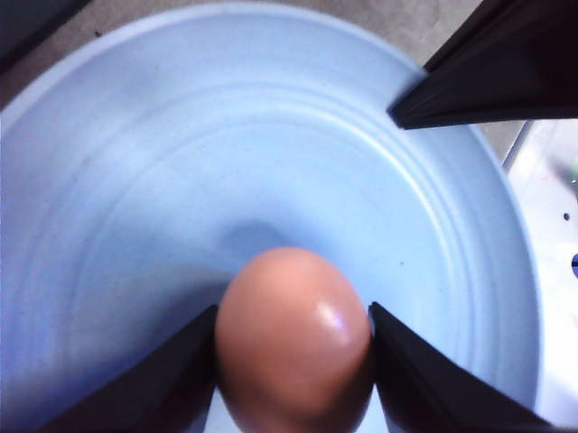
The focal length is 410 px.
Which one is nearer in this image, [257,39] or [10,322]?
[10,322]

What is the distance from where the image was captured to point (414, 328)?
6.55 inches

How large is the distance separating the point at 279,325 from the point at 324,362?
14 millimetres

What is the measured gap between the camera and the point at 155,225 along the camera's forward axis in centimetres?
13.9

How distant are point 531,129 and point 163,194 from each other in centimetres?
28.5

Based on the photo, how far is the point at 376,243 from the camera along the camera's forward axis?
0.542 feet

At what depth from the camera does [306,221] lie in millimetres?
160

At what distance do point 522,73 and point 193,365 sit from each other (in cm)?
13.3

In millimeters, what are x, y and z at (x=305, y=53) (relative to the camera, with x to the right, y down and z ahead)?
(2, -57, 143)

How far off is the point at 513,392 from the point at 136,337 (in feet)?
0.457

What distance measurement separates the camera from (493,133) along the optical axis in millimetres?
301

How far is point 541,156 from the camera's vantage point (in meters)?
0.308

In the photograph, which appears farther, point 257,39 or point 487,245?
point 487,245

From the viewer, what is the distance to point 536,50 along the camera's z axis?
0.421ft

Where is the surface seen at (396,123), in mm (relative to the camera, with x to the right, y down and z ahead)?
(38, -37, 164)

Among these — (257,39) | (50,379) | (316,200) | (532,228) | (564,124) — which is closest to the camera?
(50,379)

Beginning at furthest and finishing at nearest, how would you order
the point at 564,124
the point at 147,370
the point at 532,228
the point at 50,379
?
the point at 564,124
the point at 532,228
the point at 50,379
the point at 147,370

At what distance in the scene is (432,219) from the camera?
0.173 m

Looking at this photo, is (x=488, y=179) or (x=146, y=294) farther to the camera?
(x=488, y=179)

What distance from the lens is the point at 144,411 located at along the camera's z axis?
7.3 cm

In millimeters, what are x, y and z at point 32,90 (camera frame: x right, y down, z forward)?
(-69, -32, 106)

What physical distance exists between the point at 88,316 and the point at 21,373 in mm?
21

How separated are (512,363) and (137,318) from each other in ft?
0.461
